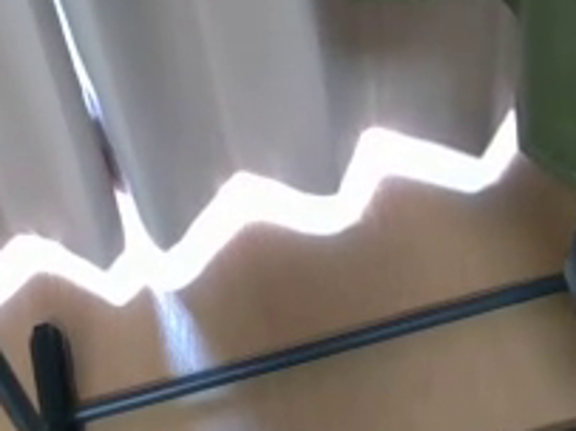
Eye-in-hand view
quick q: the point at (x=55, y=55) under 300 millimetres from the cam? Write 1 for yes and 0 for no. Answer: 0
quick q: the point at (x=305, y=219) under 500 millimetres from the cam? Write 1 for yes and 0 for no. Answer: 0
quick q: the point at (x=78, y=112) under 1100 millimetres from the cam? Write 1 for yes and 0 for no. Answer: 1
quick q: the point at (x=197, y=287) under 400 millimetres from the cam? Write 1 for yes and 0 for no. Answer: 0
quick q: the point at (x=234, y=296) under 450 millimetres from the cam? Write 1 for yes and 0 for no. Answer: 0
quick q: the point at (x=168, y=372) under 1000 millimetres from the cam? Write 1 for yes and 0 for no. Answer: 1
